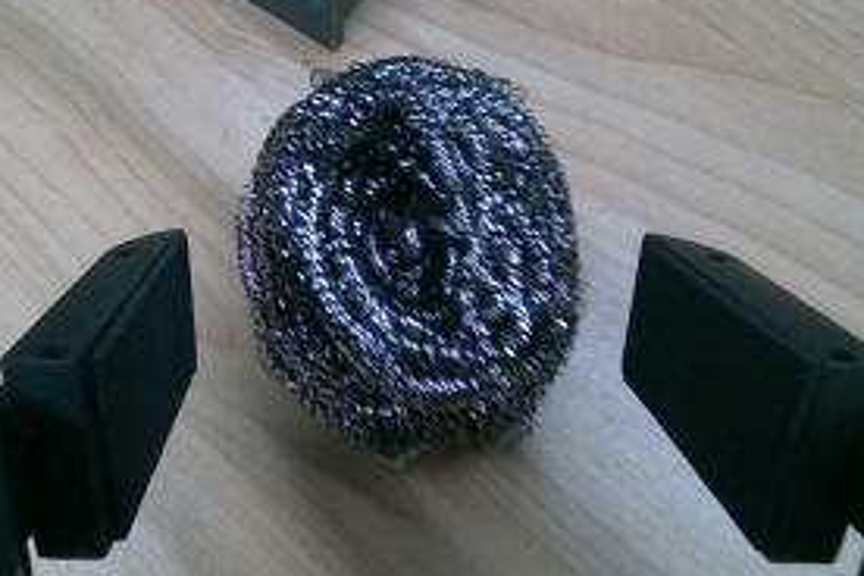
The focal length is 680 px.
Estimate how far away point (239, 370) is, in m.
0.13
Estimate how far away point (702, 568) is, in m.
0.12
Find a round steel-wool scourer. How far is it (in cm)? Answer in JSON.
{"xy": [408, 245], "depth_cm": 9.7}
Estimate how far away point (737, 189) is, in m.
0.15
